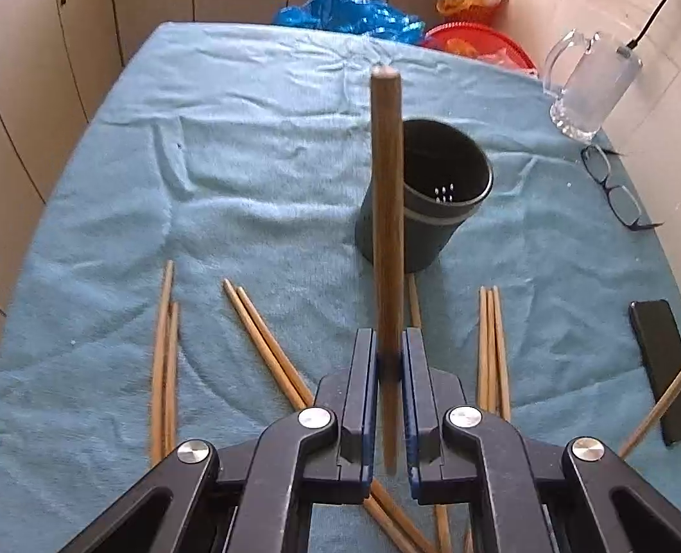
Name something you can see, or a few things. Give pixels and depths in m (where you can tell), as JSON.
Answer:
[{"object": "dark round utensil holder", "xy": [431, 195]}, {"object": "wooden chopstick", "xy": [386, 208]}, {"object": "blue cloth", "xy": [239, 169], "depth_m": 0.343}]

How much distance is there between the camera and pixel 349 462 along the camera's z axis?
2.96 inches

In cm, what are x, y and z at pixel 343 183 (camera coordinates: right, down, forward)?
(0.2, -8.5, 35.5)

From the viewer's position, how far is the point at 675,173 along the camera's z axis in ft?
1.504

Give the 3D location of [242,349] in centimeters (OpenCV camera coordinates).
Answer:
(-6.9, 5.1, 26.9)

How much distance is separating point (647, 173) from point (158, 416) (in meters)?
0.769

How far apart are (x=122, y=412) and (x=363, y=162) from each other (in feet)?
0.990

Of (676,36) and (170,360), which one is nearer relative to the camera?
(170,360)

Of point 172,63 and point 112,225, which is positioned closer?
point 112,225

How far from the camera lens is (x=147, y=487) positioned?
61 millimetres

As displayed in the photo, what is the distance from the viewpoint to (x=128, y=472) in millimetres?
212

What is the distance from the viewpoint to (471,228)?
35.2cm

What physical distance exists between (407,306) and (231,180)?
0.187m

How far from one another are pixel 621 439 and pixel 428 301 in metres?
0.221

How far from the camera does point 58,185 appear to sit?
0.303 metres

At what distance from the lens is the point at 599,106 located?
416mm

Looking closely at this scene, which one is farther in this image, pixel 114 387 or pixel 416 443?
pixel 114 387

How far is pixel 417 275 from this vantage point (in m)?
0.319
